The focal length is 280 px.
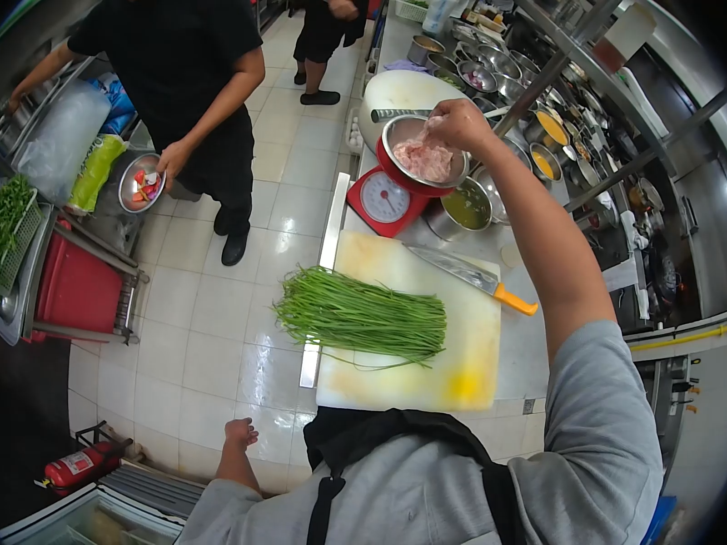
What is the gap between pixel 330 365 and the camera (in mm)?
479

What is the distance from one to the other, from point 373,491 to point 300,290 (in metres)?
0.35

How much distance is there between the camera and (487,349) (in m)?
0.55

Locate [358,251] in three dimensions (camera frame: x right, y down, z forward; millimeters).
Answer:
(-9, -41, 549)

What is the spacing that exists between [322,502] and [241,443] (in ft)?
1.41

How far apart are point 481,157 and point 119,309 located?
5.604ft

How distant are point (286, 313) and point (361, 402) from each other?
217 mm

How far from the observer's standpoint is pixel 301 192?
1518 millimetres

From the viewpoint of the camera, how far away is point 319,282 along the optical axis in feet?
1.64

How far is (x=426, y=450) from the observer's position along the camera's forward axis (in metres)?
0.29

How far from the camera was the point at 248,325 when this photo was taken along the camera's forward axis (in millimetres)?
1258

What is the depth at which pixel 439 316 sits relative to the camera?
504mm

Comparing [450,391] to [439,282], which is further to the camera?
[439,282]

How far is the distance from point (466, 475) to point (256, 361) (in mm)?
1210

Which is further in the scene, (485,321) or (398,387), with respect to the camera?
(485,321)

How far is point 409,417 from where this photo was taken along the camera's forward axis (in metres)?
0.31

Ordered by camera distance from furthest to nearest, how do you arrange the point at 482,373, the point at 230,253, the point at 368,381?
the point at 230,253 → the point at 482,373 → the point at 368,381

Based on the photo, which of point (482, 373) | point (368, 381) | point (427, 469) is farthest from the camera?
point (482, 373)

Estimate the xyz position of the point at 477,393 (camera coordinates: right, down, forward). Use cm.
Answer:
(24.6, 25.3, 52.1)

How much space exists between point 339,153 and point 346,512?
1.72m

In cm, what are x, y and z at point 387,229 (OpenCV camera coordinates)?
(5.1, -9.0, 58.1)

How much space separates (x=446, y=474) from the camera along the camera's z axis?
0.22 m
